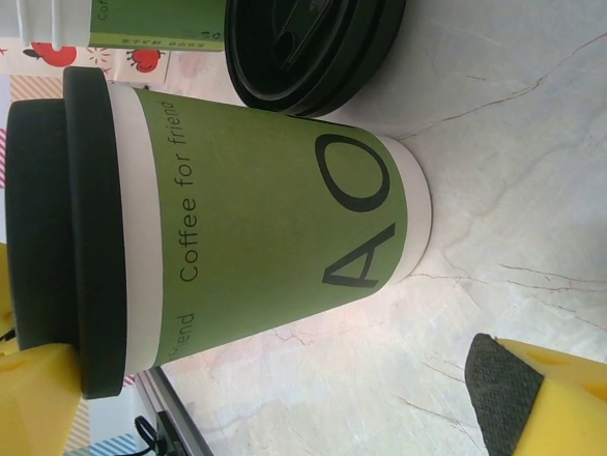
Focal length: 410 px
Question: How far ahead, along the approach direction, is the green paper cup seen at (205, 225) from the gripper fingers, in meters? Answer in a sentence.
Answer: Along the tool axis, the green paper cup seen at (205, 225) sits beyond the tool tip by 0.012 meters.

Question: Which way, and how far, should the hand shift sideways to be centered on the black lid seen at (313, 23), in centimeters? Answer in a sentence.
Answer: Lining my fingers up with the black lid seen at (313, 23) takes a sideways move of 1.5 centimeters right.

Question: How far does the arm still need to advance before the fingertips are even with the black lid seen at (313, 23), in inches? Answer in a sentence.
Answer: Projected onto the approach axis, the distance from the fingertips to the black lid seen at (313, 23) comes to 4.3 inches.

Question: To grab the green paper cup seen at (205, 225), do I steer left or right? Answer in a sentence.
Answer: Horizontally, the green paper cup seen at (205, 225) is offset from the gripper to the left.

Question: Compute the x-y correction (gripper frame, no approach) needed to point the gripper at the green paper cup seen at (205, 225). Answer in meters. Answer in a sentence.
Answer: The sideways and vertical offset from the gripper's axis to the green paper cup seen at (205, 225) is 0.016 meters left and 0.029 meters up.

